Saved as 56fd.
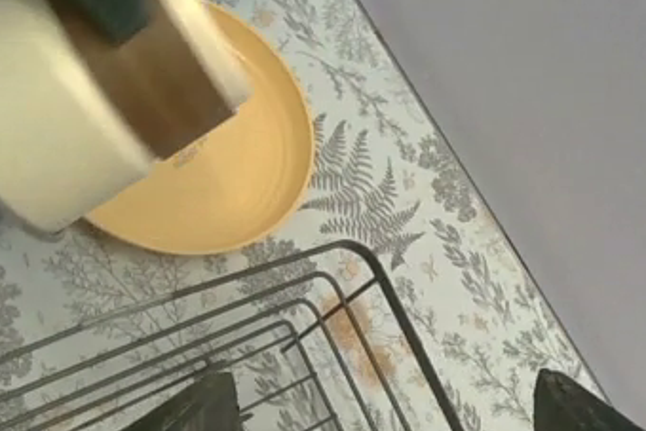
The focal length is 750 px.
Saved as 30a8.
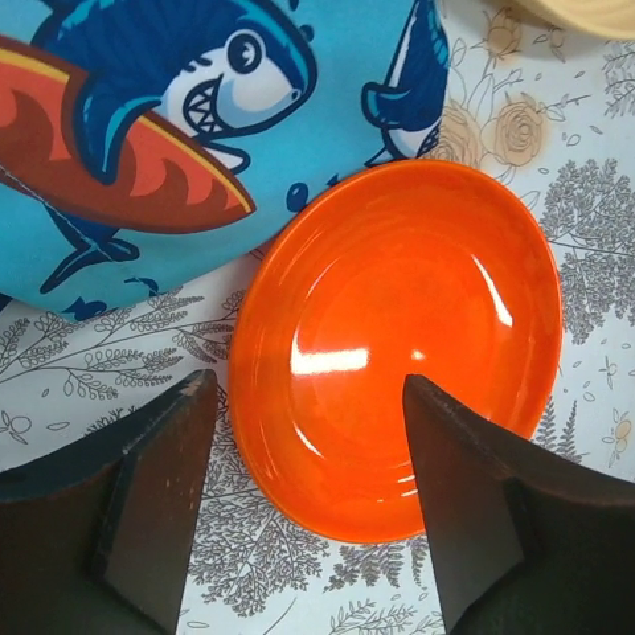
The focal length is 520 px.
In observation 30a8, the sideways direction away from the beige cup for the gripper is left.
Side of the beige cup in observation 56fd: left.
